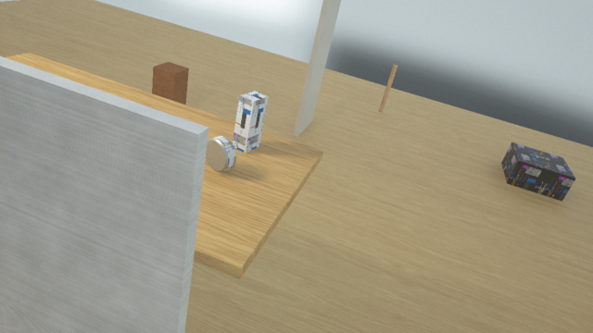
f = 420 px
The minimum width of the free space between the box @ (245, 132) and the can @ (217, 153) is 9.8 cm.
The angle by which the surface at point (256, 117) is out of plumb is 1 degree.
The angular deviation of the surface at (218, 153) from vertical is 0 degrees.
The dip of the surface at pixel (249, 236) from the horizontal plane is 0 degrees.
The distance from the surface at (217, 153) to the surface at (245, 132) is 14.1 cm.
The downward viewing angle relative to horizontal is 28 degrees.
